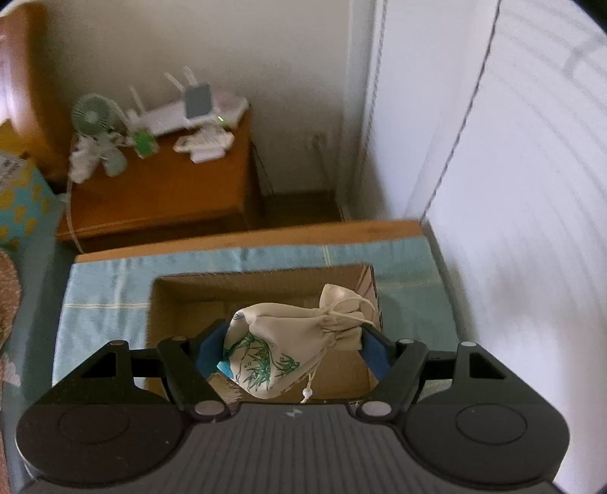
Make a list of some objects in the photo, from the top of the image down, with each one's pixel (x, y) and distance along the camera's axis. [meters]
white router: [198, 105]; 0.500 m
green fan: [93, 115]; 0.445 m
wooden nightstand: [164, 195]; 0.514 m
cardboard box: [185, 305]; 0.322 m

